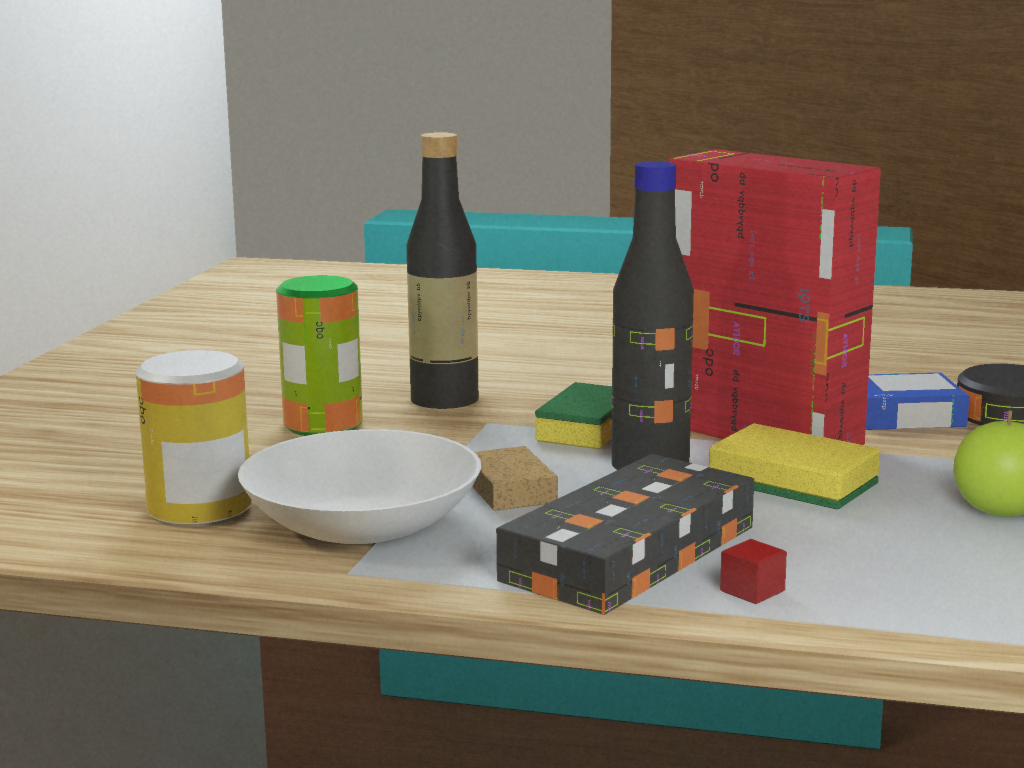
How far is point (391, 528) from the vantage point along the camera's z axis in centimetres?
103.0

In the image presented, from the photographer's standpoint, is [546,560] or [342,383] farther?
[342,383]

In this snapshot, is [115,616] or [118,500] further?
[118,500]

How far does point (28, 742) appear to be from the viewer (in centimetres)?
155.4

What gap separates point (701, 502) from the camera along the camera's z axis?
1.03 meters

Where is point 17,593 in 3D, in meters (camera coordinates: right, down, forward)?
(-0.323, 0.137, 1.029)

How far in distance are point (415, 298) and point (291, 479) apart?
26.2cm

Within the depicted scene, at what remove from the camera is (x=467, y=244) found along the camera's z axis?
1.33 metres

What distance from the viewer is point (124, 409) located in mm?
1363

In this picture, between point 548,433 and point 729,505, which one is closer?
point 729,505

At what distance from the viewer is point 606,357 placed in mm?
1508

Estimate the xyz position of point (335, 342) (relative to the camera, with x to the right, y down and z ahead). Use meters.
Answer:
(-0.142, -0.033, 1.264)

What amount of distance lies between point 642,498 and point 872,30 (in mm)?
4652

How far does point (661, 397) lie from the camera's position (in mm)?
1168

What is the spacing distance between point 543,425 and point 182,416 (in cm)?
31.3

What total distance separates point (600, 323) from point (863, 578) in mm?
672

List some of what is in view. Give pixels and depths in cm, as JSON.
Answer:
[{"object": "bottle", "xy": [442, 286], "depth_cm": 132.5}, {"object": "can", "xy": [193, 437], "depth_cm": 107.6}]

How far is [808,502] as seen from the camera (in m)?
1.13
